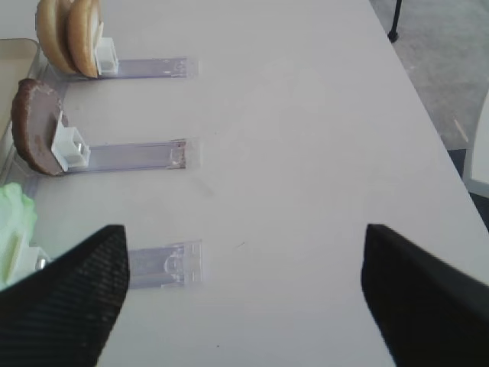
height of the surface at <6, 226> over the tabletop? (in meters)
About 0.073 m.
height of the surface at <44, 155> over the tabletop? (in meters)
About 0.047 m.
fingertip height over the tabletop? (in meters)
About 0.203 m.
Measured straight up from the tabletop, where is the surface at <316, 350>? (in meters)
About 0.000 m.
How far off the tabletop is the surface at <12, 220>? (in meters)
About 0.070 m.
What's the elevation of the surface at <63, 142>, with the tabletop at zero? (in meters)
About 0.043 m.
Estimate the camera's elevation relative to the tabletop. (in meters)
About 0.316 m.
